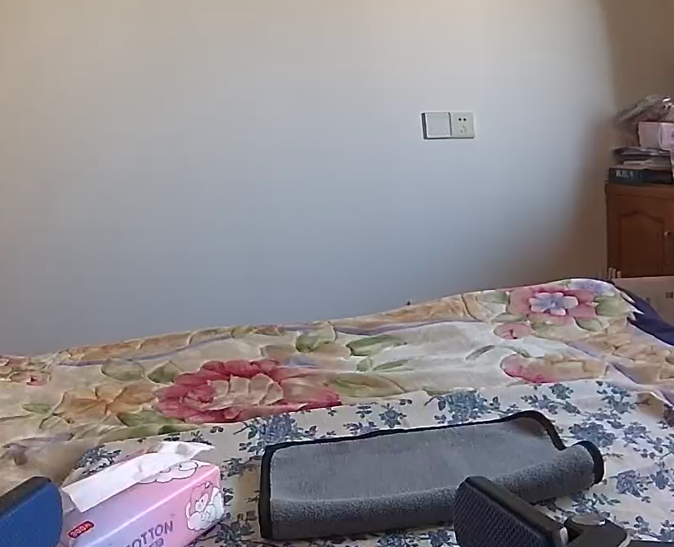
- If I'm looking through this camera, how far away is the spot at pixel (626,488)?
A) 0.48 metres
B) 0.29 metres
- A) 0.48 metres
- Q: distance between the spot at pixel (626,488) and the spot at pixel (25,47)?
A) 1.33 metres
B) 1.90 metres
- B) 1.90 metres
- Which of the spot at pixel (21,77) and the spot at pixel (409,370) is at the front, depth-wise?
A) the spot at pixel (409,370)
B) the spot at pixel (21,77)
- A) the spot at pixel (409,370)
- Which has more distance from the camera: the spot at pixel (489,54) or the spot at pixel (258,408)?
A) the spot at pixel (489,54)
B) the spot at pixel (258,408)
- A) the spot at pixel (489,54)
